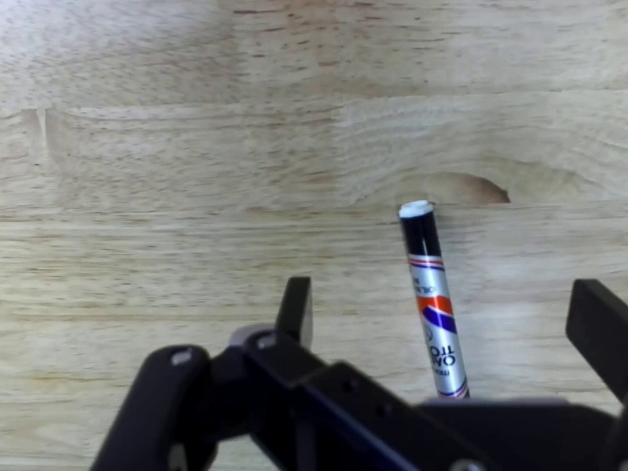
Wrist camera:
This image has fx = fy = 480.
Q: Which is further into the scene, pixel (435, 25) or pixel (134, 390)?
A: pixel (435, 25)
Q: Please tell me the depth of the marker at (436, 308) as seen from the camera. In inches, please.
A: 8.9
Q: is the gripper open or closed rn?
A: The gripper is open.
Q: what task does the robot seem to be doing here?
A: Picking up a marker
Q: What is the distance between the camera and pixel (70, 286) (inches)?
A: 10.3
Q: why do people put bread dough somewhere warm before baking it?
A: Warmth helps the yeast work faster so the dough rises.
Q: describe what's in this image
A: A black gripper is spread over a light wooden surface, with a silver and black marker with orange and purple markings lying between its fingers.
